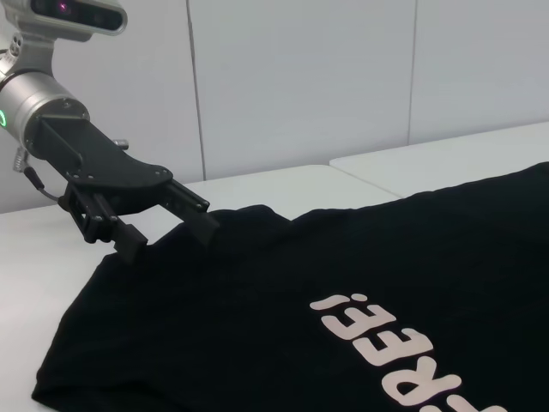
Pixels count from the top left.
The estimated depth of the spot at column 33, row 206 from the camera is 72.6 centimetres.
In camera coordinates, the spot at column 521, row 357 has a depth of 36.4 centimetres.
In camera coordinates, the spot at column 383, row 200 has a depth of 68.8 centimetres.
